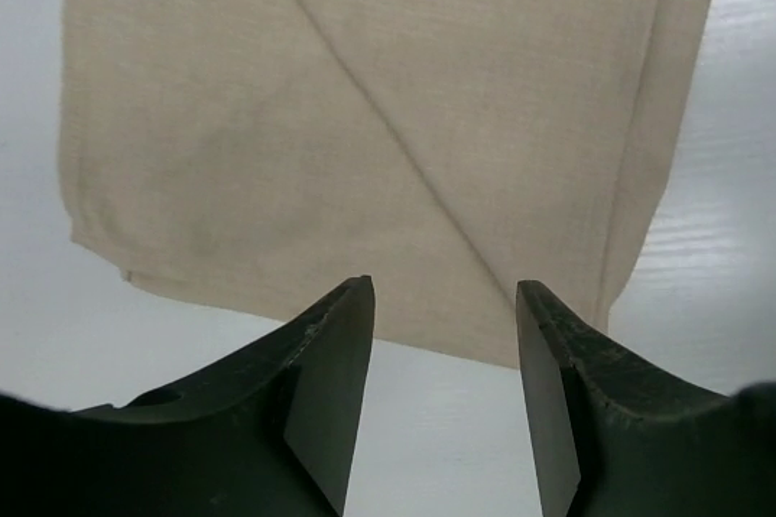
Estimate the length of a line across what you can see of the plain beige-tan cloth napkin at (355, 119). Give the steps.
Actual span ≈ 27.0 cm
Edge pixels: (62, 119), (679, 119)
Span in pixels = 679 - 62 = 617 px
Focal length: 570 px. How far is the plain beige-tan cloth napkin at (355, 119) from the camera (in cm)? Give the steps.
Depth = focal length × actual span / span in pixels = 570 × 27.0 / 617 = 24.9 cm
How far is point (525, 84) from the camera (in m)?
0.238
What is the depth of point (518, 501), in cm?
28.5
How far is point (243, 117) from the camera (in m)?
0.246
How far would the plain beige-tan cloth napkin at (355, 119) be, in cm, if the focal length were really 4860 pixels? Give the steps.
Depth = focal length × actual span / span in pixels = 4860 × 27.0 / 617 = 212.7 cm
